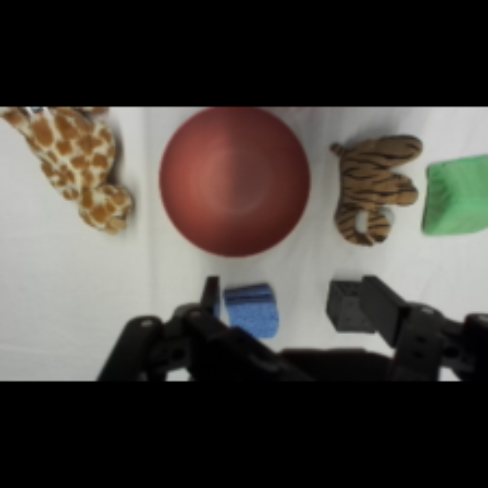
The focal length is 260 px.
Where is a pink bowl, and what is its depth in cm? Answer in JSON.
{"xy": [236, 181], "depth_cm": 36.4}
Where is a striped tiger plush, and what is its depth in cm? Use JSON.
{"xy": [369, 184], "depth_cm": 31.1}
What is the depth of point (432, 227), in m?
0.358
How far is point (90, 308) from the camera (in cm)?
43.4
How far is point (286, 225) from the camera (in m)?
0.334
